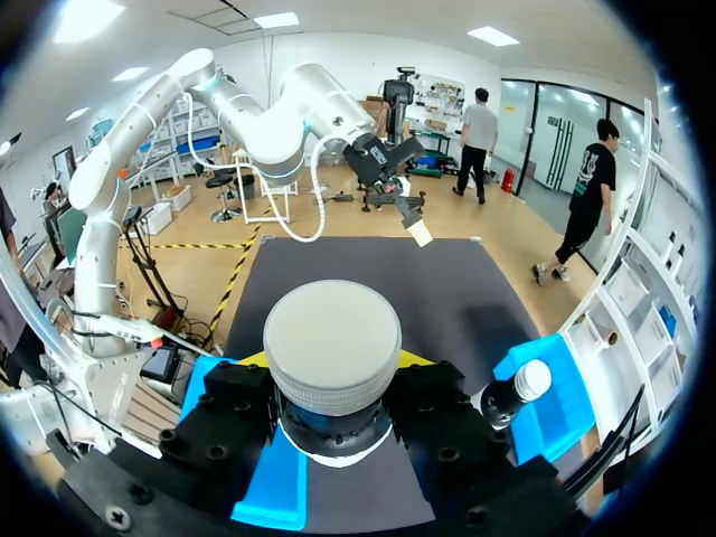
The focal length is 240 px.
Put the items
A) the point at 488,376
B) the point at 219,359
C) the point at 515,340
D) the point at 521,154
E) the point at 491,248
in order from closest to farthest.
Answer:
the point at 219,359 < the point at 488,376 < the point at 515,340 < the point at 491,248 < the point at 521,154

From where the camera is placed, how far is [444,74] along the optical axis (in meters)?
2.915

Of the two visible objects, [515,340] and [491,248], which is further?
[491,248]

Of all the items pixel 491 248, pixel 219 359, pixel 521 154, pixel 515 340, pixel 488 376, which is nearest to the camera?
pixel 219 359

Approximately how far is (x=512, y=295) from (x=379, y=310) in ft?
1.992

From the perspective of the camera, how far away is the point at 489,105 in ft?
10.432

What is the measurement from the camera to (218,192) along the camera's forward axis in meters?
2.759

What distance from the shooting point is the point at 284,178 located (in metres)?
0.432

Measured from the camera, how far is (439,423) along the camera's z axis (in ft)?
0.200

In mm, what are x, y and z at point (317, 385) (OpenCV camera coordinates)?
(-8, 38, 65)

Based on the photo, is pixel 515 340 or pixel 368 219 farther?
pixel 368 219

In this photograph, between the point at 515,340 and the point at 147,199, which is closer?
the point at 515,340

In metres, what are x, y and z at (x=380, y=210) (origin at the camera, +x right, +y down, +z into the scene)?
(0.382, -0.539, 2.447)

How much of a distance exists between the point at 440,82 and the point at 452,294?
4.352 metres

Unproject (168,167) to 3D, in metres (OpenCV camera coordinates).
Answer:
(-3.144, -1.690, 3.101)

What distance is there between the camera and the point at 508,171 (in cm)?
322.3

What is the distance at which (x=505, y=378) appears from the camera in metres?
0.310

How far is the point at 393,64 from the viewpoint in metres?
2.881

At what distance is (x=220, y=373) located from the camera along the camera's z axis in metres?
0.079

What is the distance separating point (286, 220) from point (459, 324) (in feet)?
6.543

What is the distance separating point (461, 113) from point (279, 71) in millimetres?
3320

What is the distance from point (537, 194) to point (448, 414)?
4327 millimetres

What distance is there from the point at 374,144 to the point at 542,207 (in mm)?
4006
